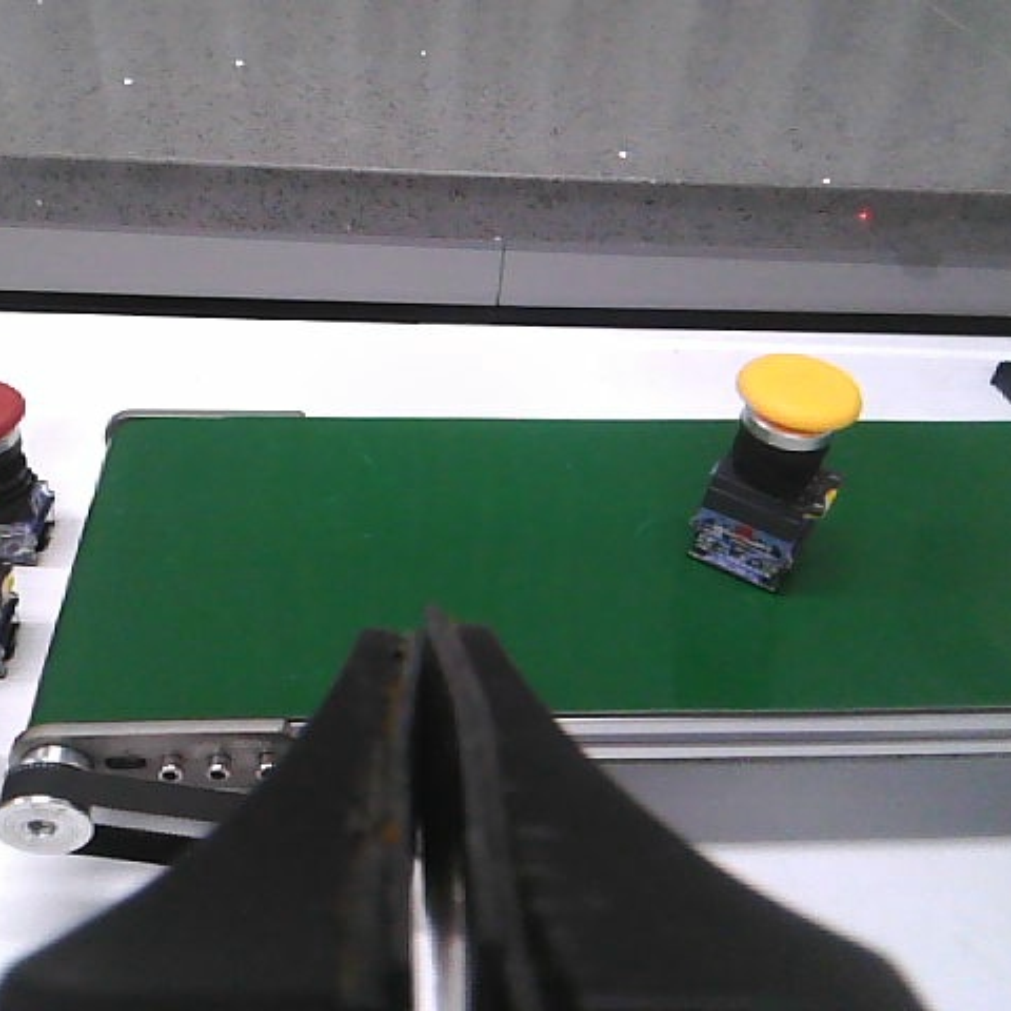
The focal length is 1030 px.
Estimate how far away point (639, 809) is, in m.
0.08
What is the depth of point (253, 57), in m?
0.68
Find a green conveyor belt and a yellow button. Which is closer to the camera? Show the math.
Green conveyor belt: at (249, 542), depth: about 36.7 cm
Yellow button: at (805, 394), depth: about 32.2 cm
Compare the depths: 32.2 < 36.7
Closer to the camera: yellow button
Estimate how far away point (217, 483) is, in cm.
39.1
